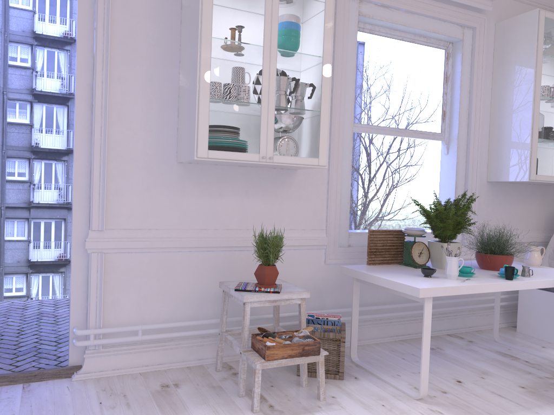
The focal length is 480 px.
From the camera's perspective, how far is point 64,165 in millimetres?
5673

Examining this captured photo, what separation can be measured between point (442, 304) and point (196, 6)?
9.45 feet

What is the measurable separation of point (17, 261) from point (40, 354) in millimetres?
2931

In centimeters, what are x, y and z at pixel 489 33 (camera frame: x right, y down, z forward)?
(176, -144, 396)

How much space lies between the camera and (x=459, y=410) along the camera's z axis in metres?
2.44

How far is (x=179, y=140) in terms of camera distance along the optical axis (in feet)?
9.31

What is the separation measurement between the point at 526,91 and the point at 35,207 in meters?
5.16

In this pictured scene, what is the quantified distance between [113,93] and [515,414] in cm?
274

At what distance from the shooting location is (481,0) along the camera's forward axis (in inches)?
149

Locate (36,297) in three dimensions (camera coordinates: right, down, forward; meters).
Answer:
(-2.81, 1.05, 5.61)

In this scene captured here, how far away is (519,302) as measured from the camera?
155 inches

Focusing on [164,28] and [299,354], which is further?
[164,28]

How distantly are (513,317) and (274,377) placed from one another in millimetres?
2528

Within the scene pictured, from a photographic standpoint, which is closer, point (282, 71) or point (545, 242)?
point (282, 71)

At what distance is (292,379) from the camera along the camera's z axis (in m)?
2.78

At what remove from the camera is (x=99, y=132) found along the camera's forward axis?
2678 millimetres

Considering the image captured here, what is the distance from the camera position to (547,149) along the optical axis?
3.74m

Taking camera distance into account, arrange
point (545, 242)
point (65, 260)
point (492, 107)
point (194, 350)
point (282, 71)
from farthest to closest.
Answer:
point (65, 260) → point (545, 242) → point (492, 107) → point (194, 350) → point (282, 71)

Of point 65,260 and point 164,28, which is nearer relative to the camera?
point 164,28

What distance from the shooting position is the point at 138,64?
9.09 feet

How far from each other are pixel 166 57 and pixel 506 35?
9.06 feet

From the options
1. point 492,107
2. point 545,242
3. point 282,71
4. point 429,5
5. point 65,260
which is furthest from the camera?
point 65,260

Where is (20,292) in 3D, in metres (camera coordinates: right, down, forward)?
(-2.96, 0.98, 5.54)
